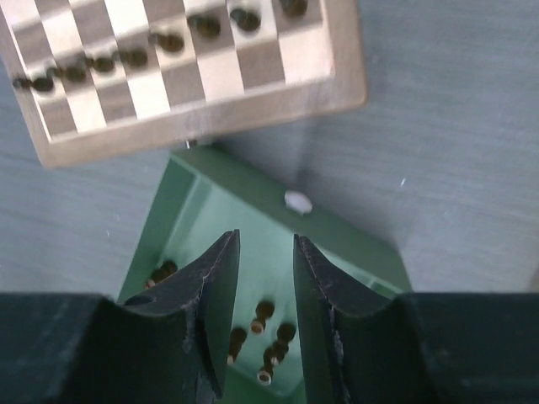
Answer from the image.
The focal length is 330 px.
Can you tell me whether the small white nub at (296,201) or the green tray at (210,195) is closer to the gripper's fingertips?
the small white nub
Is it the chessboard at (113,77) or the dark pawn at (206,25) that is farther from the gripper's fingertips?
the chessboard
